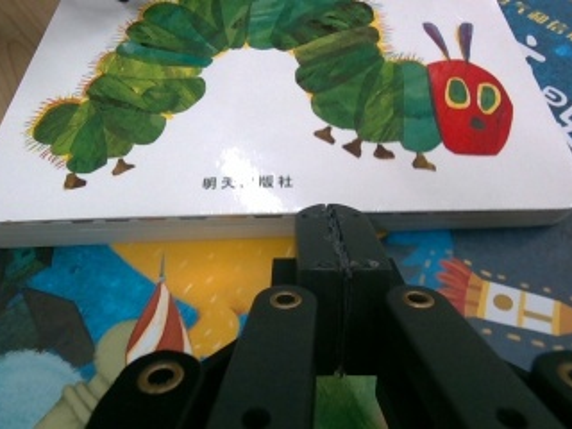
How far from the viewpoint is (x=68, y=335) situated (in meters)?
0.11

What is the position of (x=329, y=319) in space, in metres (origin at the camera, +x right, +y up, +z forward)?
(0.008, -0.020, 0.074)

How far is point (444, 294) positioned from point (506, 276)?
1.9cm

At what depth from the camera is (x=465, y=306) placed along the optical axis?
0.344 feet

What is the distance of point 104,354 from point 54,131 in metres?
0.06

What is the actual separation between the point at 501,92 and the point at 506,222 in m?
0.04

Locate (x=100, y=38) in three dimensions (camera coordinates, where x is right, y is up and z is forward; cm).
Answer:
(-6.8, 6.5, 14.5)

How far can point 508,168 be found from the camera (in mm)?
97

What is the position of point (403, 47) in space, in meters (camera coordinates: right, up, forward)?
(0.041, 0.058, 0.133)

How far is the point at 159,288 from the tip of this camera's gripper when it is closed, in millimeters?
51

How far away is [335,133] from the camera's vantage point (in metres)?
0.11

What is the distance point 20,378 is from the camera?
10.4cm

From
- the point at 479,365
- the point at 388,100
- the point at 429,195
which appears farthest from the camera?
the point at 388,100

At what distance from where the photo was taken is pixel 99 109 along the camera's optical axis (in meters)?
0.12

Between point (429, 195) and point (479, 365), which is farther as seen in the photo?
point (429, 195)

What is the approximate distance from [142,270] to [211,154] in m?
0.04

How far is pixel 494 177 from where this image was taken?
96mm

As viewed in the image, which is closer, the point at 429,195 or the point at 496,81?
the point at 429,195

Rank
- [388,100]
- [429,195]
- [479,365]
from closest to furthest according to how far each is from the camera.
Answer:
[479,365], [429,195], [388,100]

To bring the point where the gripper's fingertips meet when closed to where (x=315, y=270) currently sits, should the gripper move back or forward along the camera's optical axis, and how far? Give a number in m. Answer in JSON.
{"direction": "back", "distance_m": 0.041}

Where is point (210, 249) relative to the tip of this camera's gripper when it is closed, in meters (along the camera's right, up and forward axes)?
(-0.035, -0.004, 0.007)

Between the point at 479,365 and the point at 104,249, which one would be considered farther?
the point at 104,249

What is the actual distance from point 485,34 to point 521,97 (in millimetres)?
37

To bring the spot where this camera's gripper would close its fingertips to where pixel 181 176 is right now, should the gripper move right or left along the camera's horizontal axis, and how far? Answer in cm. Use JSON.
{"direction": "left", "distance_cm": 3.8}

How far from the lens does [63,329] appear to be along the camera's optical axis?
4.31 inches

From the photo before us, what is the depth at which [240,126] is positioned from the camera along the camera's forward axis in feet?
0.36

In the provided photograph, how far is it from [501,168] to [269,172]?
5.9 cm
